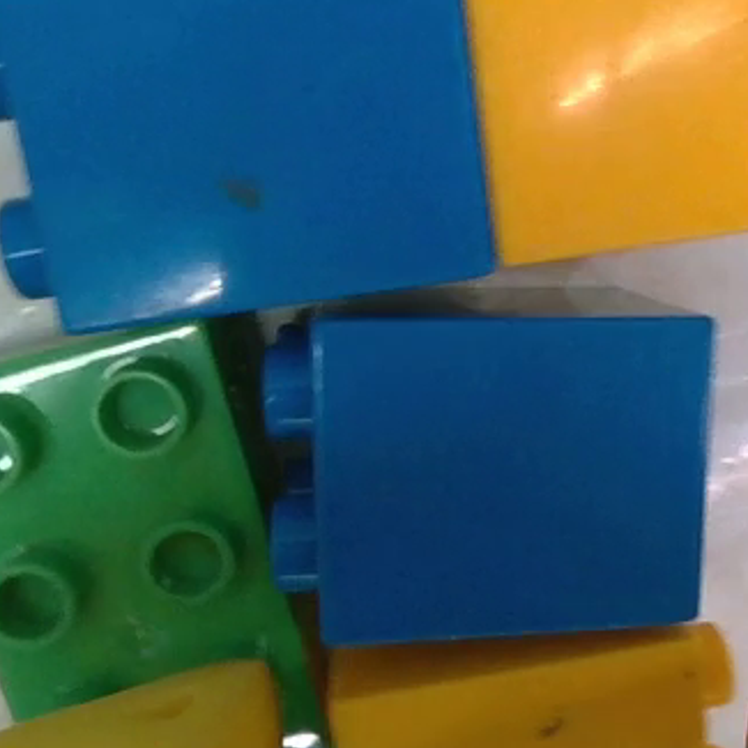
As seen from the camera, a string stretched from the green brick at 86,470 to the gripper would run in which direction, left or right?
A) left
B) right
B)
To blur out the green brick at 86,470 for privacy, which half of the image can stay sharp, left or right?
A) right
B) left
A)
A horizontal line sweeps down the photo from the top edge. Which of the green brick at 86,470 or the blue brick at 242,107 does it touch first?
A) the green brick
B) the blue brick
B)
